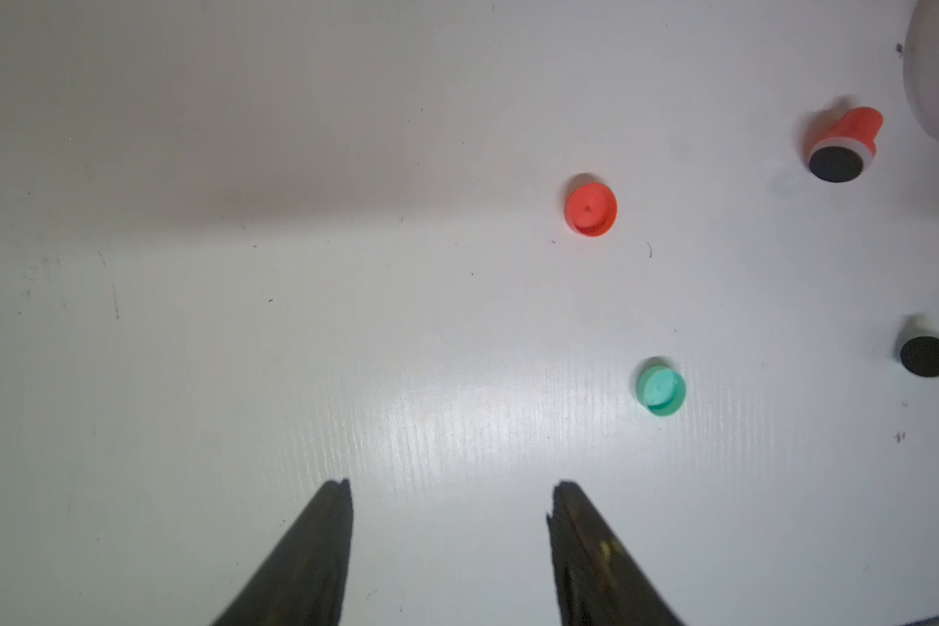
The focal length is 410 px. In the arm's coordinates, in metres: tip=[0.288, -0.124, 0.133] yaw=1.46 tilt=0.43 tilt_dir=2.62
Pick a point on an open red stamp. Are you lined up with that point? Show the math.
Open red stamp: at (843, 147)
Spot straight below the gripper: (411, 356)
Offset right in the image ≈ 0.226 m
Offset up in the image ≈ 0.102 m
Image right, in the arm's axes = (cos(yaw), sin(yaw)) = (cos(1.46), sin(1.46)) = (0.111, 0.994)
Image up, in the arm's axes = (-sin(yaw), cos(yaw)) = (-0.994, 0.111)
Move = offset right × image right + offset up × image up = 0.226 × (0.111, 0.994) + 0.102 × (-0.994, 0.111) = (-0.076, 0.236) m
Goal = tip + move = (0.288, -0.124) + (-0.076, 0.236) = (0.212, 0.112) m
Length of the move = √((-0.076)² + 0.236²) = 0.248 m
Lined up (within 0.02 m)? 0.248 ≥ 0.02, so no
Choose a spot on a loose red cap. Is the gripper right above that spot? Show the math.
Loose red cap: at (588, 208)
Spot straight below the gripper: (411, 356)
Offset right in the image ≈ 0.095 m
Offset up in the image ≈ 0.073 m
Image right, in the arm's axes = (cos(yaw), sin(yaw)) = (cos(1.46), sin(1.46)) = (0.111, 0.994)
Image up, in the arm's axes = (-sin(yaw), cos(yaw)) = (-0.994, 0.111)
Move = offset right × image right + offset up × image up = 0.095 × (0.111, 0.994) + 0.073 × (-0.994, 0.111) = (-0.062, 0.103) m
Goal = tip + move = (0.288, -0.124) + (-0.062, 0.103) = (0.226, -0.021) m
Length of the move = √((-0.062)² + 0.103²) = 0.120 m
Lined up (within 0.02 m)? 0.120 ≥ 0.02, so no
